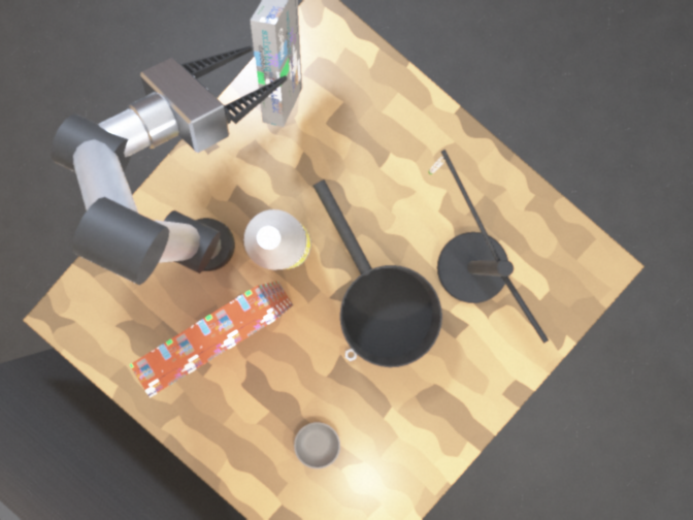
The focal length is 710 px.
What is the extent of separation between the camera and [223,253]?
4.050ft

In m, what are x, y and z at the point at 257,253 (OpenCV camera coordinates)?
(-0.127, -0.010, 1.010)

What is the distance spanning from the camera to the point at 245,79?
50.06 inches

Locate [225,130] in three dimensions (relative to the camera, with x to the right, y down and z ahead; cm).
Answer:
(-17.0, -18.1, 99.0)

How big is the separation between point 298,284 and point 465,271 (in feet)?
0.976

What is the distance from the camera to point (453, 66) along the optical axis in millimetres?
1882

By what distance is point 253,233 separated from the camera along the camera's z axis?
3.304 feet

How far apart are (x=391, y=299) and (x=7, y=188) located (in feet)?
3.890

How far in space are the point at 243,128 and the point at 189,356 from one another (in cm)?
48.1

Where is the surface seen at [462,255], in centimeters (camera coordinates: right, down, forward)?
(20.5, -0.8, 125.7)

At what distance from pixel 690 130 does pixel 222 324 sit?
4.852 ft

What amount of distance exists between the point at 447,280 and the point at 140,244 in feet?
2.118

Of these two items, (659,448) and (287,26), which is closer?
(287,26)

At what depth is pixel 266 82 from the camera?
1.045m

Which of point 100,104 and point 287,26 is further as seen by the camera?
point 100,104

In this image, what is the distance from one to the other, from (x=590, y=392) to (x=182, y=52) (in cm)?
140.7

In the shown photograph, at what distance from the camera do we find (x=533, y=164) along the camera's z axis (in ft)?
6.171

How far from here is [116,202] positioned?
0.781 m

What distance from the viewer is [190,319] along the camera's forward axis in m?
1.268

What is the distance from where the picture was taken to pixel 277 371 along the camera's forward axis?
1.268 m
